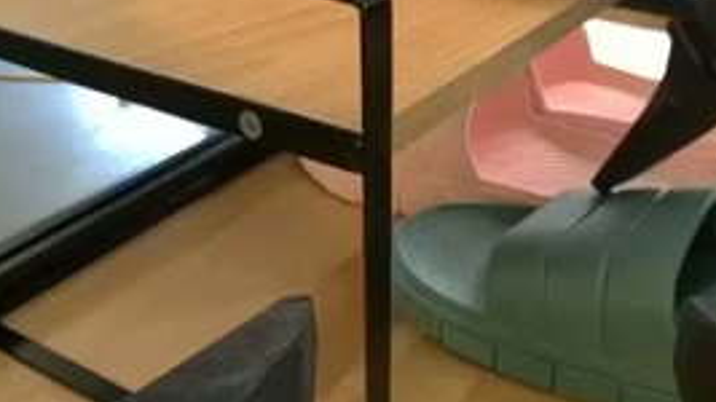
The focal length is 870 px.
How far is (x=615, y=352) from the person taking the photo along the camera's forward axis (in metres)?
0.305

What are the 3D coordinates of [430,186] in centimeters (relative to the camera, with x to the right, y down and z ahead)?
(3.8, -0.8, 44.9)

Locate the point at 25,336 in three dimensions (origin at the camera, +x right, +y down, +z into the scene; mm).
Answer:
(-135, 55, 365)

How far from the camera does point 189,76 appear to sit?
9.01 inches

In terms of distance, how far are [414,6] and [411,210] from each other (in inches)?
6.85

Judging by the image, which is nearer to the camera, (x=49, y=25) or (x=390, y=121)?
(x=390, y=121)

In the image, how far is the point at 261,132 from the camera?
0.214 meters

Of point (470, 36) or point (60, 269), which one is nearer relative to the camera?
point (470, 36)

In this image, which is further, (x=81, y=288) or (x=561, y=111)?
(x=561, y=111)

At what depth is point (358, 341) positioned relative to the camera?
35.7cm

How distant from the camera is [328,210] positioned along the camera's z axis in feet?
1.468

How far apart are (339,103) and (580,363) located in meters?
0.158

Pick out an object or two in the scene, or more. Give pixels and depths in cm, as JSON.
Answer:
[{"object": "pink slide", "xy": [591, 116], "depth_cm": 47.7}]

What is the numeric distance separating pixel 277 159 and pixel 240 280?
0.112m

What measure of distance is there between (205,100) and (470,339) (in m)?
0.160

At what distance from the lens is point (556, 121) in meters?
0.490

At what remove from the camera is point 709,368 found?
0.309 feet

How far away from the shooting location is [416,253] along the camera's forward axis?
36.4 cm
